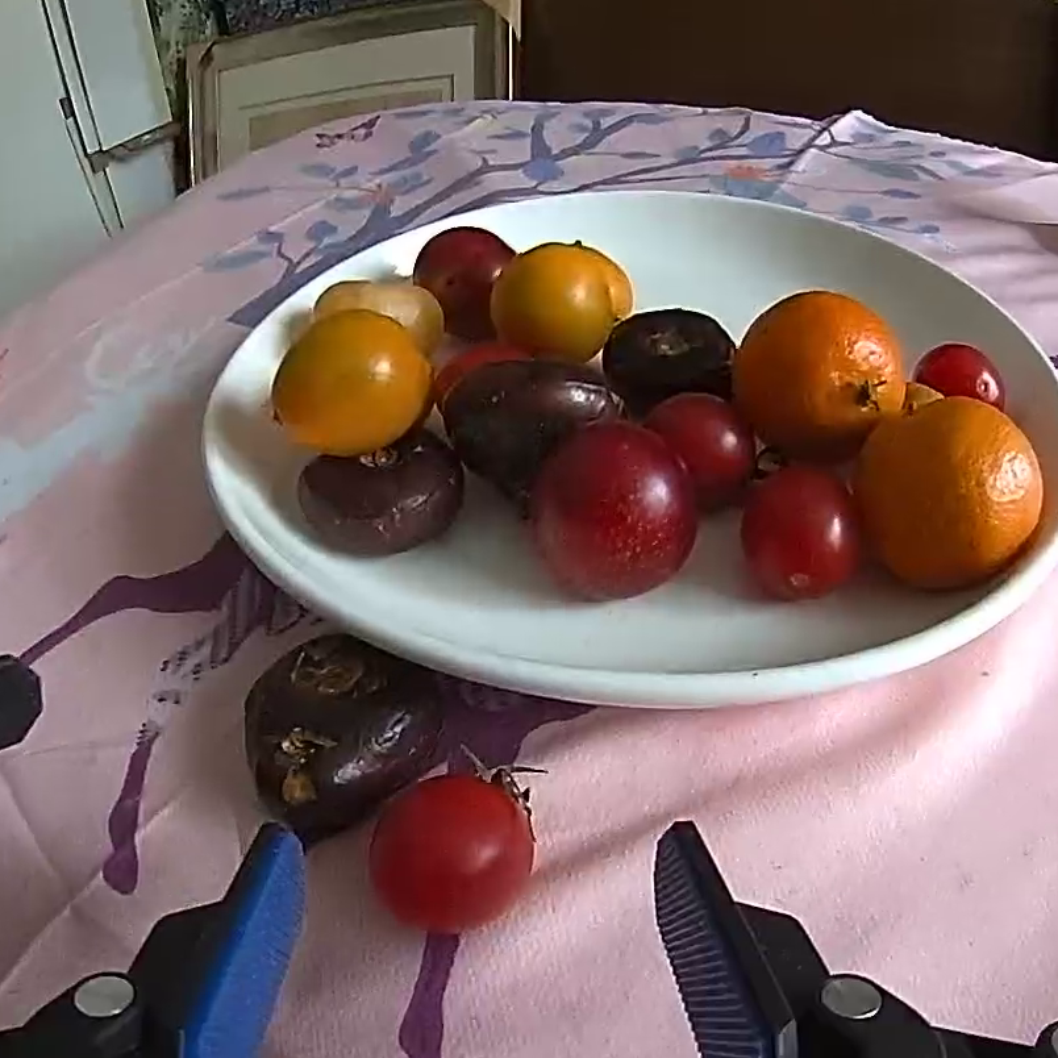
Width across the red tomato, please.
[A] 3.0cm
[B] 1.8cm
[A]
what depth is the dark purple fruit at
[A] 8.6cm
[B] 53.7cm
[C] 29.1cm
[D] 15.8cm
[D]
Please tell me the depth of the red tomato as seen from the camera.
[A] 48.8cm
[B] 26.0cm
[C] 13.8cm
[C]
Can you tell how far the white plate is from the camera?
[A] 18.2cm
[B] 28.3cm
[B]
